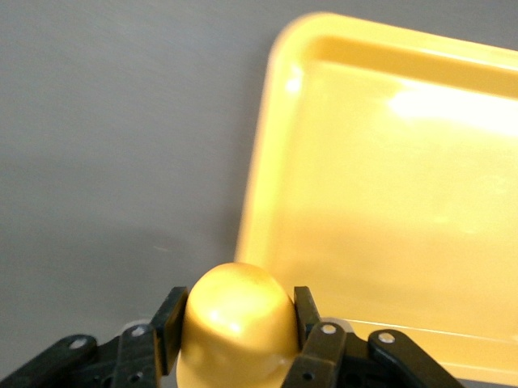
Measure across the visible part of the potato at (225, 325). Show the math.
Actual span ~ 5.0 cm
Endpoints: (183, 325), (295, 325)
Apparent span = 295 - 183 = 112 px
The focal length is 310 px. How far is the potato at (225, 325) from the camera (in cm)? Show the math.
Distance from the camera = focal length * actual span / apparent span = 310 * 5.0 / 112 = 13.8 cm
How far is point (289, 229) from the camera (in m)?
0.27
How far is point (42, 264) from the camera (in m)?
0.28
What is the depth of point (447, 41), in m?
0.22
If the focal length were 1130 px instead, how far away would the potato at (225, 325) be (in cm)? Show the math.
Distance from the camera = focal length * actual span / apparent span = 1130 * 5.0 / 112 = 50.4 cm
